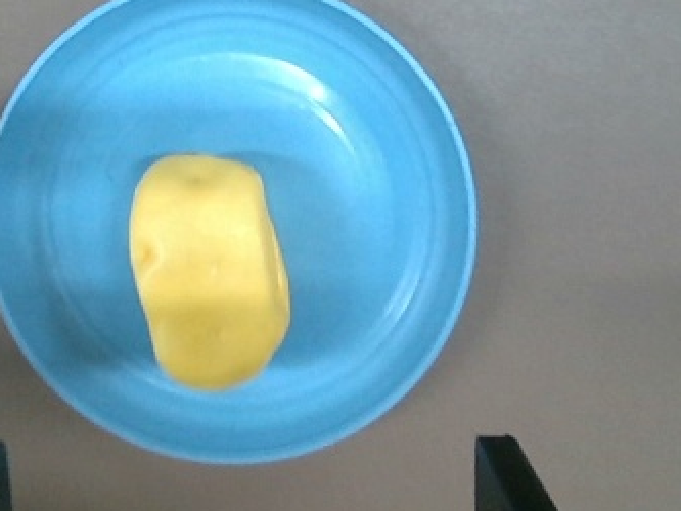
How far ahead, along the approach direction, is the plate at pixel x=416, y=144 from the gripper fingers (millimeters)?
158 millimeters
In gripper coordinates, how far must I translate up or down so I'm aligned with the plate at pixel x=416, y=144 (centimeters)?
Up by 5.1 centimeters
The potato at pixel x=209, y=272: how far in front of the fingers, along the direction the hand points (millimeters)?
126 millimeters
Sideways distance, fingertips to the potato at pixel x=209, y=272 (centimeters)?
Left by 1.9 centimeters
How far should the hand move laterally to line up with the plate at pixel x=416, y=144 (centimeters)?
Right by 6.0 centimeters
